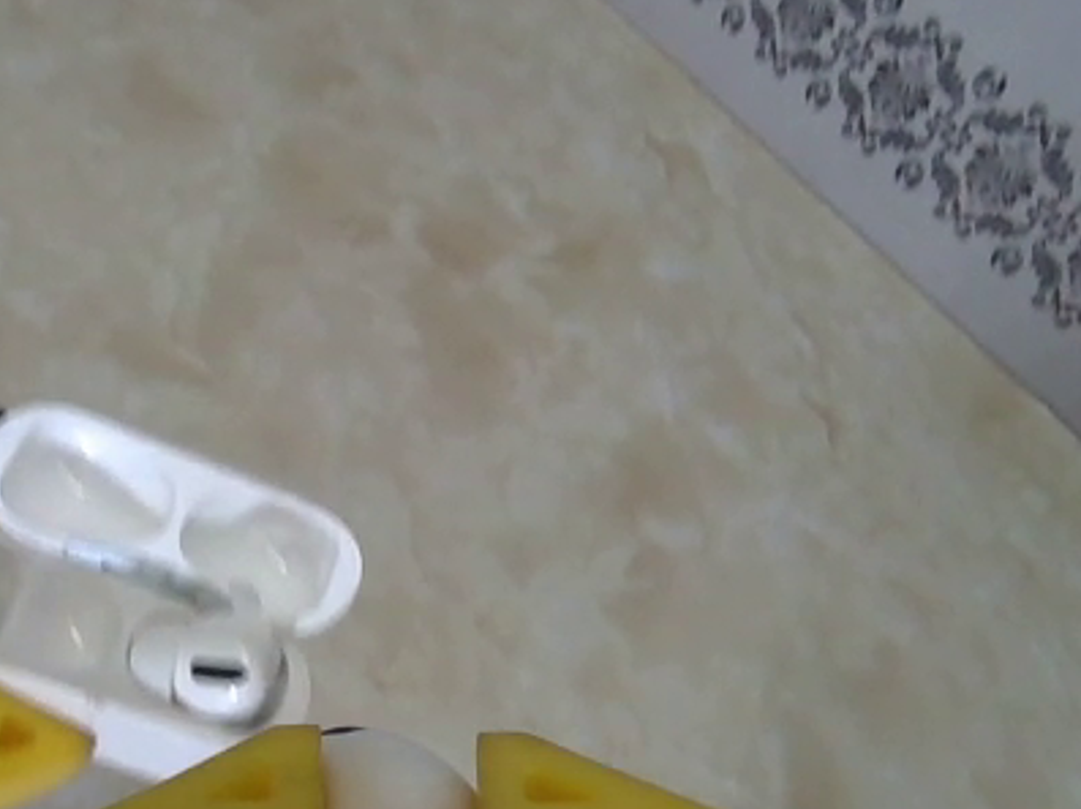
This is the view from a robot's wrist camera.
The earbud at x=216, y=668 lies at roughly 15.3 centimeters from the camera.
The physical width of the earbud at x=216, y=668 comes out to 1.4 centimeters.
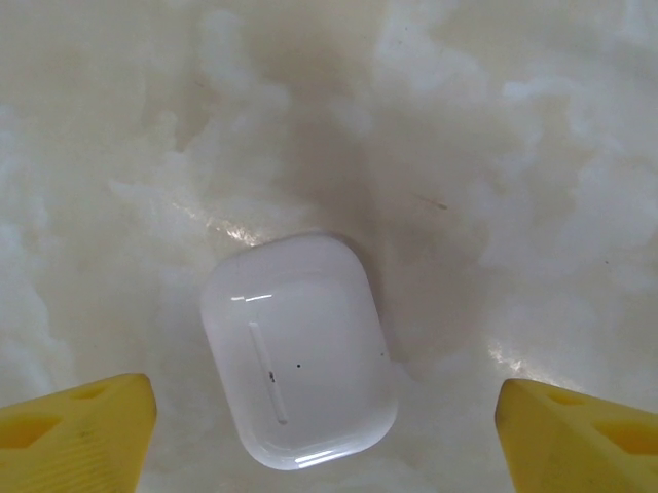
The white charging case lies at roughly 9.8 centimeters from the camera.
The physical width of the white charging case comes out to 4.3 centimeters.
